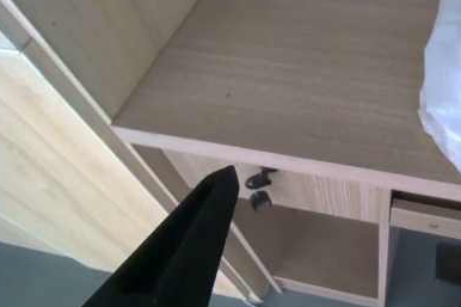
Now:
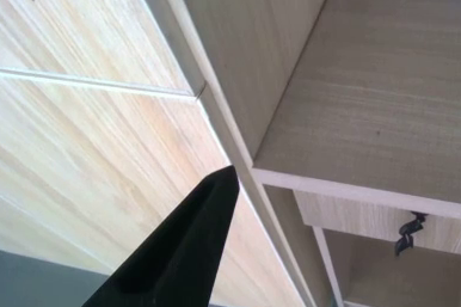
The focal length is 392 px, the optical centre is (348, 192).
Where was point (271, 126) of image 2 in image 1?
[136, 90]
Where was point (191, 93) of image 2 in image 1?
[13, 47]
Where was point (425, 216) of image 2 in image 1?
[273, 171]
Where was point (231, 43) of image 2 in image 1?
[59, 6]
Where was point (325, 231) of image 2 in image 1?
hidden
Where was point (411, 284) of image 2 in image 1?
[339, 261]
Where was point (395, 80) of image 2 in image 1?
[256, 50]
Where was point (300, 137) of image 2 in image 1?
[159, 100]
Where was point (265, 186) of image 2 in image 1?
[134, 146]
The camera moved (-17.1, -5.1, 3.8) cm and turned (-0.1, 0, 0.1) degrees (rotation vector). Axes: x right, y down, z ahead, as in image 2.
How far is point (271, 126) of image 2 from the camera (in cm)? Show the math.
In image 1: (136, 90)
Lens distortion: small
With the camera's turn undone = (136, 90) rotated by (0.1, 0, -0.1) degrees = (136, 90)
Parallax in x = 136 - 271 = -135 px
Pixels from centre = 136 - 348 = -212 px
Depth = (focal length * move right - pixels from centre * move ahead) / parallax = (392 * (-17.1) - (-212) * 3.8) / (-135) = (-6703.2 - (-805.6)) / (-135) = -5897.6 / (-135) = 43.7 cm
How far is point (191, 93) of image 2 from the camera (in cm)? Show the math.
In image 1: (13, 47)
Lens distortion: too large to triangulate
Depth ~ 29.9 cm
